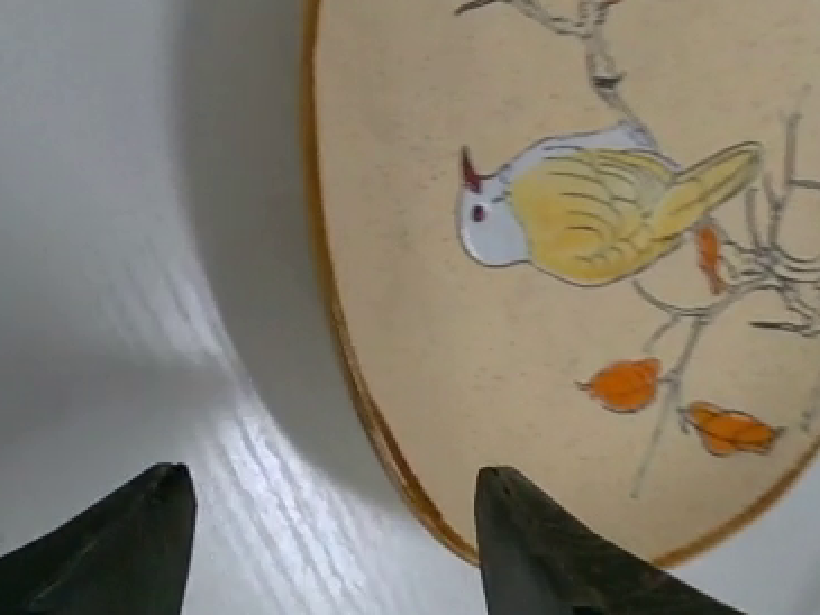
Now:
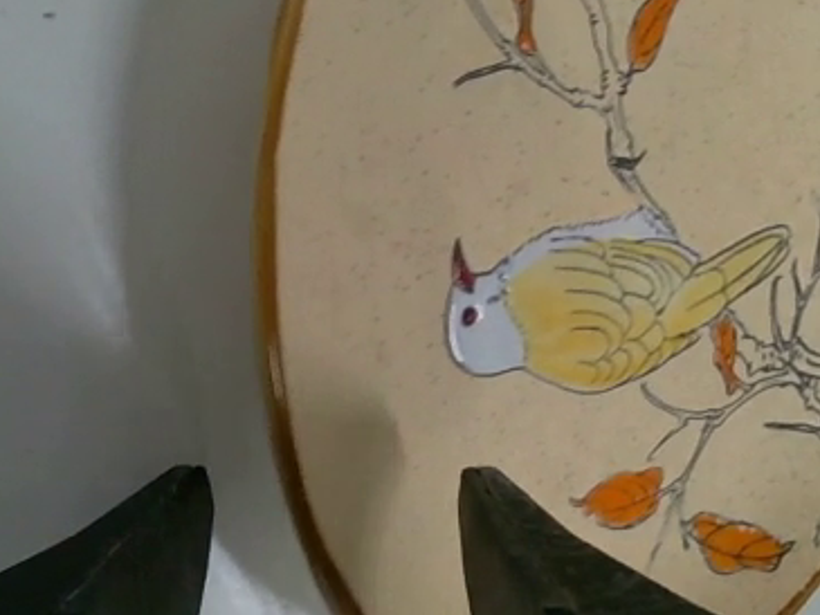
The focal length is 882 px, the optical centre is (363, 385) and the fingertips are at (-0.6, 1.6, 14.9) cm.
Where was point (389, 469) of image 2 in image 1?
[418, 345]
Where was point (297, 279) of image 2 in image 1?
[334, 169]
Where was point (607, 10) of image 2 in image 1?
out of view
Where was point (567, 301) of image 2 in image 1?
[562, 203]
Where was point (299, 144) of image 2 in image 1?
[330, 58]
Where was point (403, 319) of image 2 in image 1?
[422, 214]
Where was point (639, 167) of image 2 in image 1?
[618, 86]
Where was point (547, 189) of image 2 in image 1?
[538, 104]
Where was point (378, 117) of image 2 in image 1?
[393, 39]
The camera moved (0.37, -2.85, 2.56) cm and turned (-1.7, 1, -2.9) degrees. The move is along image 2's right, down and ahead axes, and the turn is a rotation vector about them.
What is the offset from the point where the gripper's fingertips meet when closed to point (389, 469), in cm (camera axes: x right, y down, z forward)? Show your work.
Match in image 1: (418, 345)
Lens distortion: small
Corrected for the turn = (418, 345) rotated by (1.7, -1, 2.9) degrees = (405, 321)
Parallax in y = 321 - 469 = -148 px
Pixels from centre = 321 - 385 = -64 px
Depth = (focal length * move down - pixels from centre * move ahead) / parallax = (882 * (-2.85) - (-64) * 2.56) / (-148) = (-2513.7 - (-163.84)) / (-148) = -2349.86 / (-148) = 15.9 cm
Right of the camera = (x - centre x) * depth / focal length = (389 - 363) * 15.9 / 882 = 0.5 cm
Down from the camera = (y - centre y) * depth / focal length = (469 - 385) * 15.9 / 882 = 1.5 cm
From the fingertips = (right, down, depth) - fingertips = (0.5, 1.5, 15.9) - (-0.6, 1.6, 14.9) = (1.1, -0.1, 1.0) cm
Between the fingers? maybe
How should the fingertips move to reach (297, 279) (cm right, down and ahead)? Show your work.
Match in image 1: (334, 169)
Lens distortion: small
Corrected for the turn = (334, 169) rotated by (1.7, -1, 2.9) degrees = (330, 139)
Parallax in y = 139 - 279 = -140 px
Pixels from centre = 139 - 385 = -246 px
Depth = (focal length * move down - pixels from centre * move ahead) / parallax = (882 * (-2.85) - (-246) * 2.56) / (-140) = (-2513.7 - (-629.76)) / (-140) = -1883.94 / (-140) = 13.5 cm
Right of the camera = (x - centre x) * depth / focal length = (297 - 363) * 13.5 / 882 = -1.0 cm
Down from the camera = (y - centre y) * depth / focal length = (279 - 385) * 13.5 / 882 = -1.6 cm
From the fingertips = (right, down, depth) - fingertips = (-1.0, -1.6, 13.5) - (-0.6, 1.6, 14.9) = (-0.4, -3.2, -1.4) cm
Between the fingers? no
